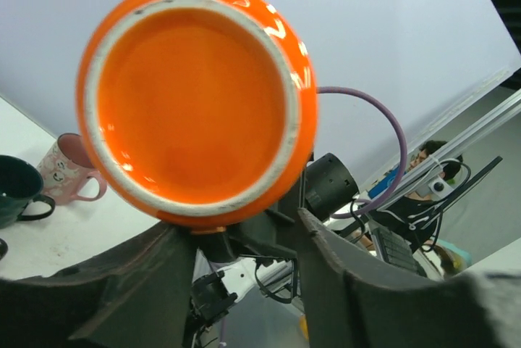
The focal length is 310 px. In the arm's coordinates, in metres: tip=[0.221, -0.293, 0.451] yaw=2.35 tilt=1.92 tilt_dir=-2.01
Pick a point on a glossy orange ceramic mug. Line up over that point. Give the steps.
Glossy orange ceramic mug: at (197, 108)
Going straight down, the gripper lands at: (231, 224)
Error right in the image ≈ -0.048 m
Error up in the image ≈ -0.024 m, after correcting for the viewing angle (in raw pixels, the point is above the landing spot)
Image right, in the arm's axes = (cos(yaw), sin(yaw)) = (cos(2.35), sin(2.35)) = (-0.703, 0.711)
Image up, in the arm's axes = (-sin(yaw), cos(yaw)) = (-0.711, -0.703)
Move = error right × image right + error up × image up = -0.048 × (-0.703, 0.711) + (-0.024) × (-0.711, -0.703) = (0.051, -0.017) m
Target = tip + move = (0.221, -0.293) + (0.051, -0.017) = (0.272, -0.310) m
Distance to move = √(0.051² + (-0.017)²) = 0.054 m
Already lined up (within 0.02 m)? 0.054 ≥ 0.02, so no
